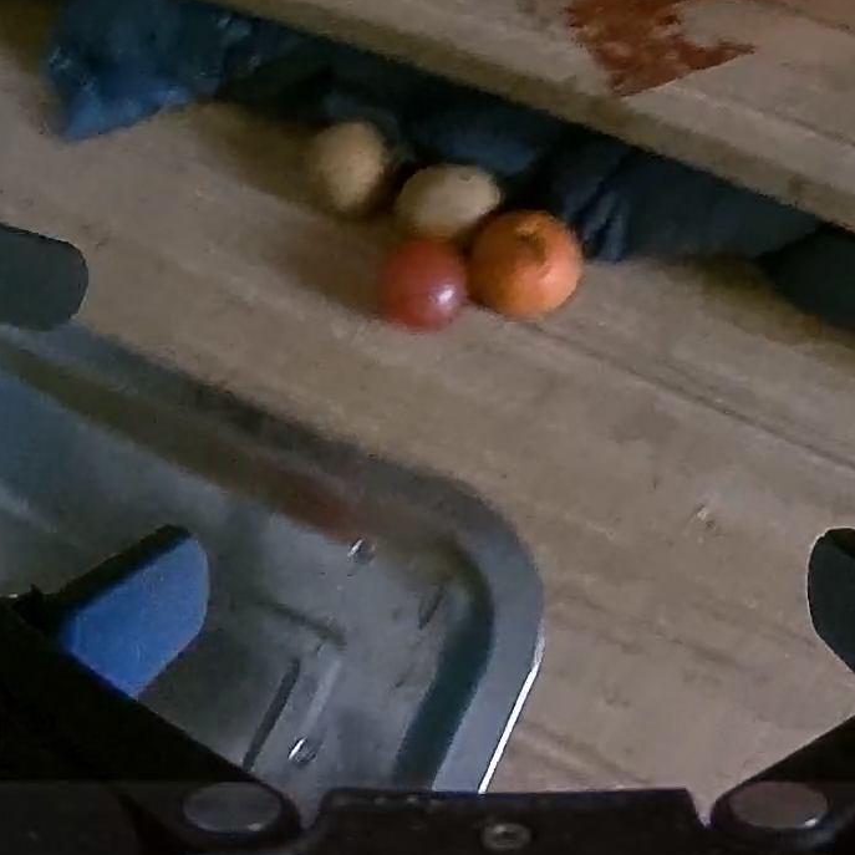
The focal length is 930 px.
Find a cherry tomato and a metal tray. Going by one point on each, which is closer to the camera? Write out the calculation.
Cherry tomato: at (423, 280), depth ≈ 25.2 cm
Metal tray: at (369, 645), depth ≈ 21.5 cm
Compare the depths: 21.5 < 25.2
Closer to the camera: metal tray
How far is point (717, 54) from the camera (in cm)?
22.9
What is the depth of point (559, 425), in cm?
24.8
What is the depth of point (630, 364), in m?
0.258
